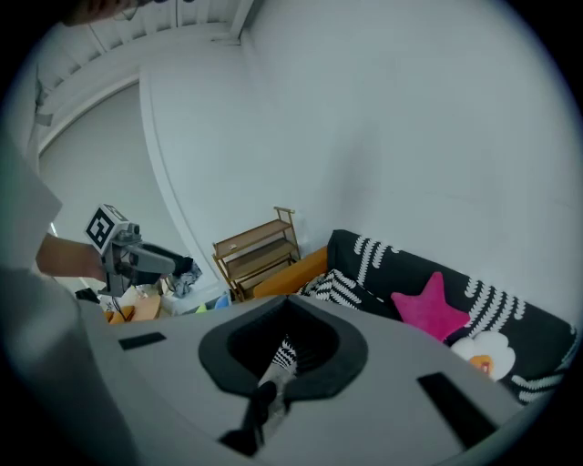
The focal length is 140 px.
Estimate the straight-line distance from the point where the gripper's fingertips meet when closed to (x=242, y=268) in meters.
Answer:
1.149

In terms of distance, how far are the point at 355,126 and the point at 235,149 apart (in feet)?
3.238

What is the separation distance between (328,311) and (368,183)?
708mm

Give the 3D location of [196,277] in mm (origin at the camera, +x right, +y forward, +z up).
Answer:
(-956, 1211, -478)

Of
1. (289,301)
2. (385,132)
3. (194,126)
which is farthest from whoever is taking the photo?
(194,126)

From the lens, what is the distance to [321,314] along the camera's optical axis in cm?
7.6

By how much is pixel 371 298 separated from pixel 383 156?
73.4cm

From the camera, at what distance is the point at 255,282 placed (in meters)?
1.424

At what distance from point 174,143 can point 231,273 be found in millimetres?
1224

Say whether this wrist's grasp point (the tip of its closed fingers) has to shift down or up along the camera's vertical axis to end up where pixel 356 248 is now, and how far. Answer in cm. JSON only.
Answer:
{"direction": "down", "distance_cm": 5.6}

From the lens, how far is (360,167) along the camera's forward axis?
2.011 feet

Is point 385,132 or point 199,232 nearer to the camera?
point 385,132

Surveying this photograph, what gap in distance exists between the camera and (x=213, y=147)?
0.987m

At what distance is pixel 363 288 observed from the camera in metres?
0.736

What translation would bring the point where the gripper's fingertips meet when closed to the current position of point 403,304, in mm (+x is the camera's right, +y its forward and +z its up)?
(473, 326, -252)

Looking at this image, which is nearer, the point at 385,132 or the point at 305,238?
the point at 385,132

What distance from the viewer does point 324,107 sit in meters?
0.605

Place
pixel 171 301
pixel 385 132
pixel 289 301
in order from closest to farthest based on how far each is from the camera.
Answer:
pixel 289 301 → pixel 385 132 → pixel 171 301

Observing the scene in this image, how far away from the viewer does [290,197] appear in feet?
4.272

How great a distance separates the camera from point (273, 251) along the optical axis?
1.297 m

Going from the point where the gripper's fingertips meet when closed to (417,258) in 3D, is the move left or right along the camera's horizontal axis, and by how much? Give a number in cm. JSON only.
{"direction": "right", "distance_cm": 59.5}

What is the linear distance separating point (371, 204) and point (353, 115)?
0.450 meters

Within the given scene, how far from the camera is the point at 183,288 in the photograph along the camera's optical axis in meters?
1.115

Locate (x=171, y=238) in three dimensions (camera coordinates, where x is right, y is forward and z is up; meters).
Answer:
(-1.140, 1.090, -0.073)

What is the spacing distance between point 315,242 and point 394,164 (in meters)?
0.899

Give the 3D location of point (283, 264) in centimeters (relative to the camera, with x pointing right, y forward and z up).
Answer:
(-7.1, 156.0, -39.3)
